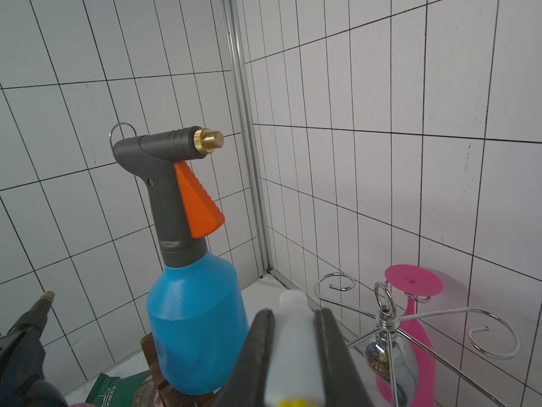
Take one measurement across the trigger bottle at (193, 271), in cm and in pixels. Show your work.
Physical span ≈ 23.5 cm
Edges: (166, 132), (217, 388)
Apparent span = √((217 - 166)² + (388 - 132)²) = 261 px
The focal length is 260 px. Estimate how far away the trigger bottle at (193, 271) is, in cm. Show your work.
Distance from the camera = focal length × physical span / apparent span = 260 × 23.5 / 261 = 23.4 cm
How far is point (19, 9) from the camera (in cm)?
47.7
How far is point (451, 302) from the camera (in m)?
0.421
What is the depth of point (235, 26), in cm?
71.9
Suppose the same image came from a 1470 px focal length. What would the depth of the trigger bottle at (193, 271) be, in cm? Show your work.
Distance from the camera = focal length × physical span / apparent span = 1470 × 23.5 / 261 = 132.4 cm
